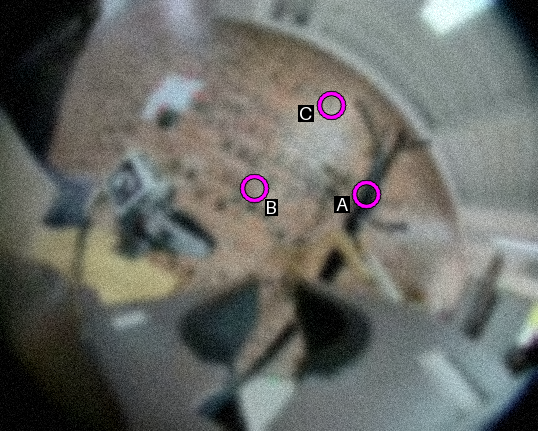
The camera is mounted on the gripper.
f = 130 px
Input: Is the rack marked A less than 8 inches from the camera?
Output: no
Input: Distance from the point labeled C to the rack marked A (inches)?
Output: 23.2
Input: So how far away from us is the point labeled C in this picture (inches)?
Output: 22.1
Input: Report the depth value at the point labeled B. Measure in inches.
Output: 22.2
